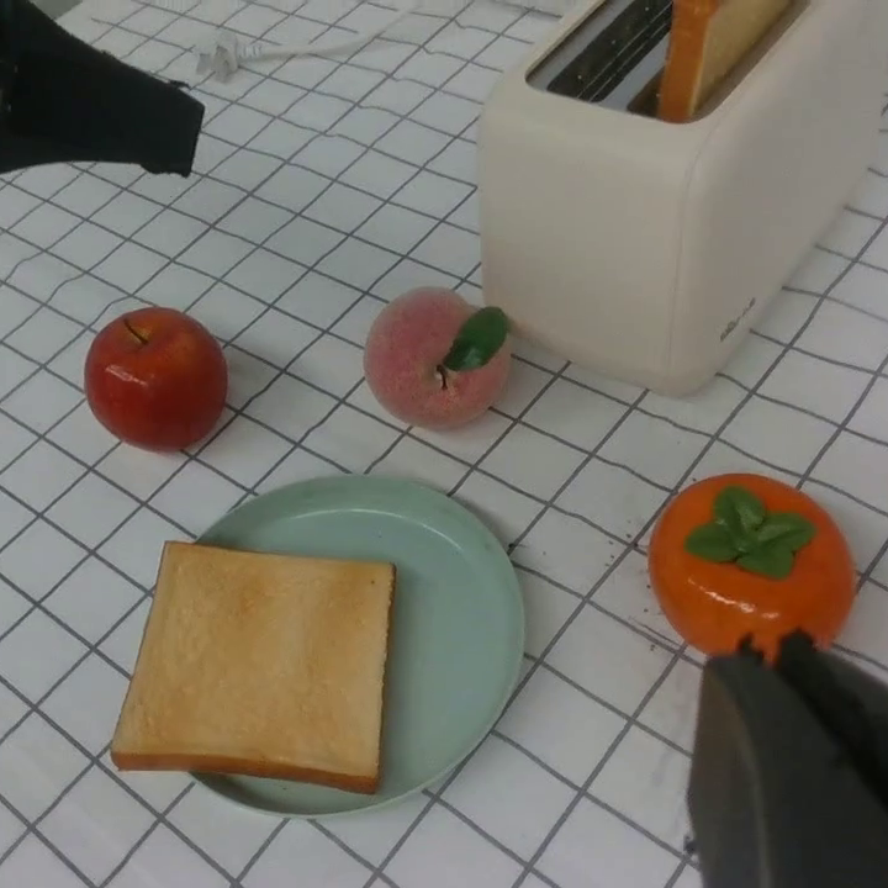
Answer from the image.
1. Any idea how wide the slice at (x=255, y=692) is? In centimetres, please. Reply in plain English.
To fit around the slice at (x=255, y=692), the fingers should spread 11.6 cm.
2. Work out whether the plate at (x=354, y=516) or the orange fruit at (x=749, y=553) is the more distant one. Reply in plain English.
Comparing how far the plate at (x=354, y=516) and the orange fruit at (x=749, y=553) are from the camera, the farther is the plate.
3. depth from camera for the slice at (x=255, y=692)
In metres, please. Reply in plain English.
In this image, the depth of the slice at (x=255, y=692) is roughly 0.509 m.
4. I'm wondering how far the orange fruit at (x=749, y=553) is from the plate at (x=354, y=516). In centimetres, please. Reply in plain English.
The distance of the plate at (x=354, y=516) from the orange fruit at (x=749, y=553) is about 21.2 cm.
